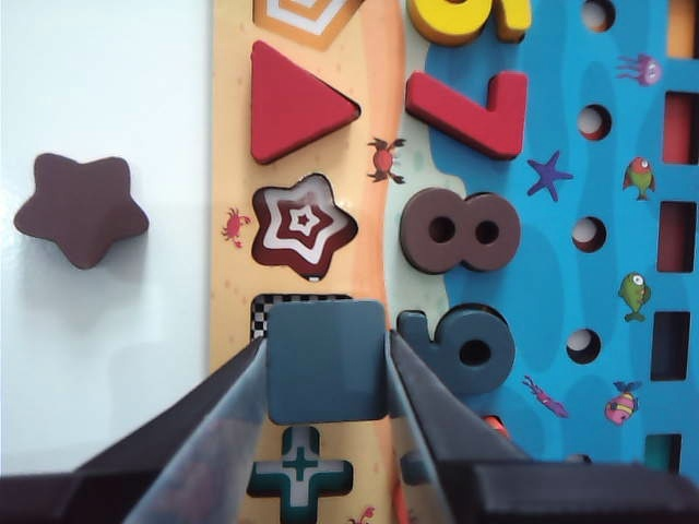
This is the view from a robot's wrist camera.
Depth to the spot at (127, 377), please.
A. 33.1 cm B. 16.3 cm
B. 16.3 cm
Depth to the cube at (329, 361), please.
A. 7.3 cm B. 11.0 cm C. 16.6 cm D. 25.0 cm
B. 11.0 cm
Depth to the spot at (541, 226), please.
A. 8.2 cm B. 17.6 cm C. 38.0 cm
B. 17.6 cm
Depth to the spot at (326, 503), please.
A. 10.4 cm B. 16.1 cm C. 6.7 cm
B. 16.1 cm
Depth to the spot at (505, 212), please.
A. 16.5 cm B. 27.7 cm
A. 16.5 cm
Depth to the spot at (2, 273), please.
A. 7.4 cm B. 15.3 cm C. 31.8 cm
B. 15.3 cm
